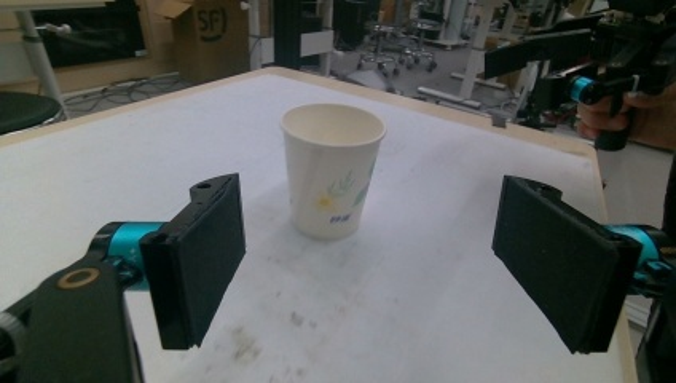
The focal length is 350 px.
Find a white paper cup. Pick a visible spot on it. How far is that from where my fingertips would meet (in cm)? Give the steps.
Where the fingertips would meet: at (367, 214), depth ~ 11.4 cm
White paper cup: at (334, 133), depth ~ 26.1 cm
Ahead = object depth - fingertip depth = 26.1 - 11.4 = 14.7 cm
Right of the fingertips ~ -1.3 cm
Down from the fingertips ~ -5.1 cm
Distance = sqrt(ahead**2 + right**2 + down**2) = sqrt(14.7**2 + (-1.3)**2 + (-5.1)**2) = 15.6 cm
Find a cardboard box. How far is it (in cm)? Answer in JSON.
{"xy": [209, 21], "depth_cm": 224.6}
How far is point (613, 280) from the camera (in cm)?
6.4
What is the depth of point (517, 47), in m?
0.296
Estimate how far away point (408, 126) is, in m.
0.448
